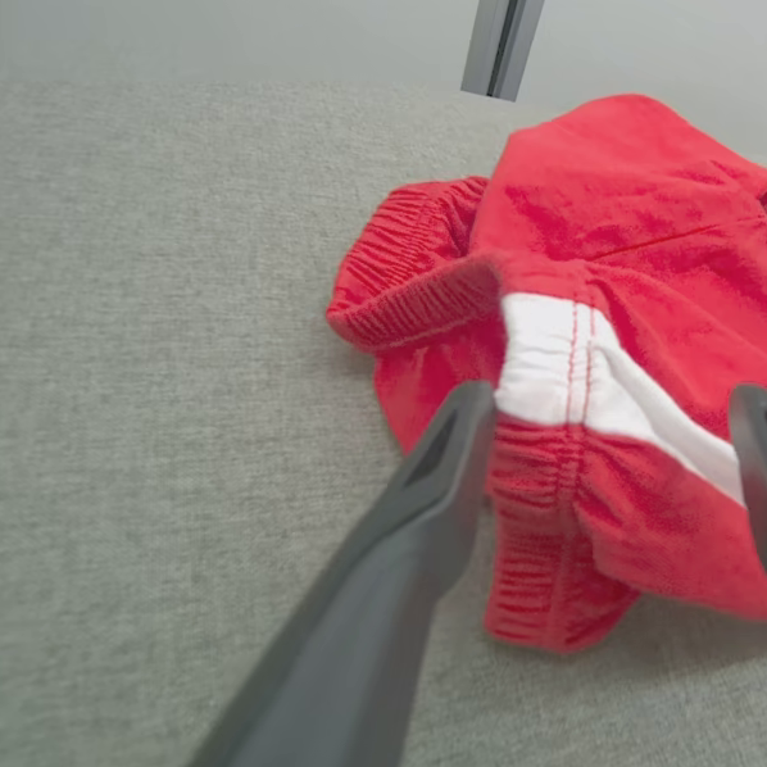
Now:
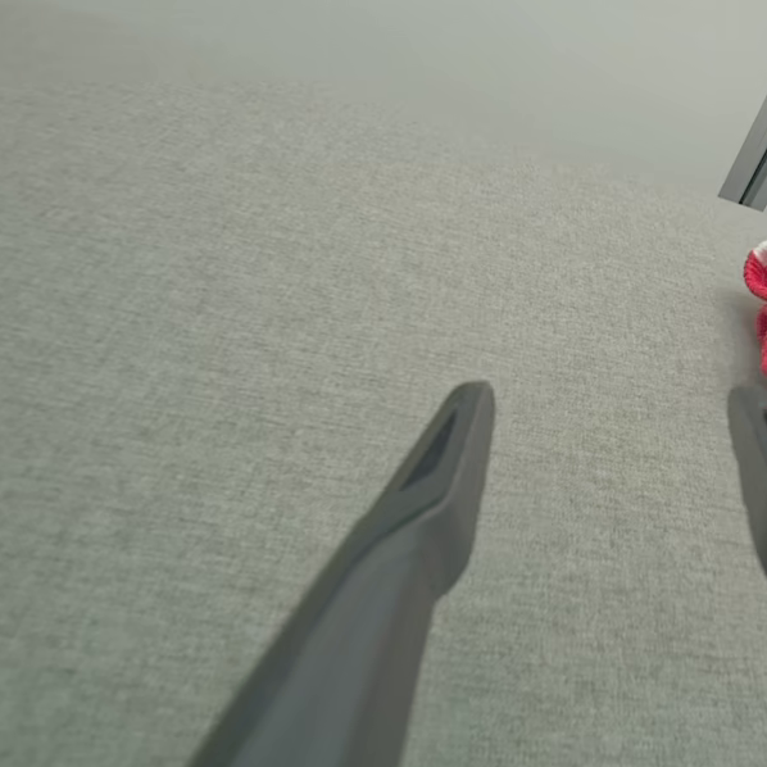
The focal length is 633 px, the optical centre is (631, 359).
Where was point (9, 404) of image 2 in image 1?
out of view
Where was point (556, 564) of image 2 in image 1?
[107, 632]
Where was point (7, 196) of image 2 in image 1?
out of view
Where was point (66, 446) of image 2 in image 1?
out of view
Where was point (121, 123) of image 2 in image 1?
out of view
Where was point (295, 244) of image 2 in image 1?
out of view
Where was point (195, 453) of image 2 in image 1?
out of view
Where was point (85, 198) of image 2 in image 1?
out of view
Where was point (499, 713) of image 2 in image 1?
out of view
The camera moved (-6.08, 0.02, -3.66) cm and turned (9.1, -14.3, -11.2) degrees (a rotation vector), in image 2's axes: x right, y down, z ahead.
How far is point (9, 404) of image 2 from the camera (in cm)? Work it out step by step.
Same point in image 1: out of view, so can't triangulate
Estimated depth ≈ 15.1 cm
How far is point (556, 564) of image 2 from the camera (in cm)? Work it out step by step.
Same point in image 1: (107, 632)
Lens distortion: too large to triangulate
Estimated depth ≈ 17.0 cm
